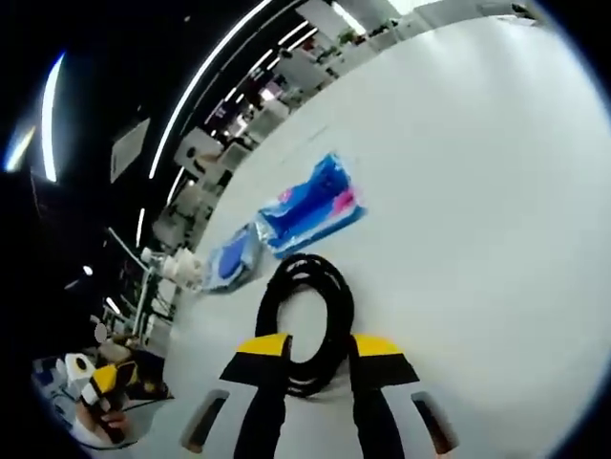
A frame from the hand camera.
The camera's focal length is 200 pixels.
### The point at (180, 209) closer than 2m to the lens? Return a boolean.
false

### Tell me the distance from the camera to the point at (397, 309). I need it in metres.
0.114

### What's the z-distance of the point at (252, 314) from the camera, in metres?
0.222

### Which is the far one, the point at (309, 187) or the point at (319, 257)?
point at (309, 187)

